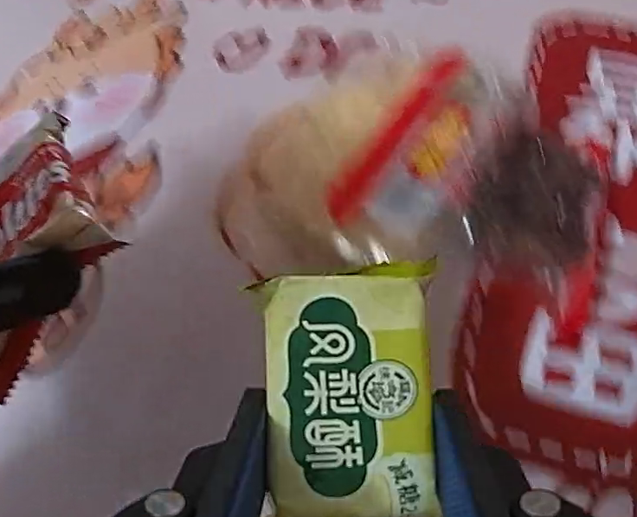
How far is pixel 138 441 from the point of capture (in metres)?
0.182

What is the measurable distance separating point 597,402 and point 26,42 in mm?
469

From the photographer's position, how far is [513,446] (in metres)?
0.148

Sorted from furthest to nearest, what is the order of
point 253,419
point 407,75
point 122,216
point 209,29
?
point 209,29
point 122,216
point 407,75
point 253,419

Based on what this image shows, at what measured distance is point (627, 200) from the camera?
17.3cm

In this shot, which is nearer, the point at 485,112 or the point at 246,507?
the point at 246,507

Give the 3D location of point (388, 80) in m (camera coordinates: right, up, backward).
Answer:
(0.025, 0.066, -0.187)

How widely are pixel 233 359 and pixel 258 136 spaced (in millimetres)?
104

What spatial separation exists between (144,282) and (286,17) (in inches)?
6.56

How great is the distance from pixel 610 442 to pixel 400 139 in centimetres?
11.9

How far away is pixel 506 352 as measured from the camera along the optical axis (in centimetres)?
16.2

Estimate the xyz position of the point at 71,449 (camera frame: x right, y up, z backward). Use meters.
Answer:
(-0.101, -0.077, -0.189)

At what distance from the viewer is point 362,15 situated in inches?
10.20

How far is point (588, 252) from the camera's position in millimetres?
150

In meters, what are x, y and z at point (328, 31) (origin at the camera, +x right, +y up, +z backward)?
(0.004, 0.119, -0.260)

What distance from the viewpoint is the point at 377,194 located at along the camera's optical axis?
162mm

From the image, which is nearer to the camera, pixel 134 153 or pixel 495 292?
pixel 495 292

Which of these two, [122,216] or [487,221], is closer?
[487,221]

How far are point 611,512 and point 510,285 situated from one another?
0.274 ft

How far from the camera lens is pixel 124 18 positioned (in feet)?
1.096

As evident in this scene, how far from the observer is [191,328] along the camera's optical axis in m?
0.198

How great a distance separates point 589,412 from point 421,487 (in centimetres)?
7.6

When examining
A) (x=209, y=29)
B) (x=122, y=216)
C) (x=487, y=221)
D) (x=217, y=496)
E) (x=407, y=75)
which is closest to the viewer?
(x=217, y=496)
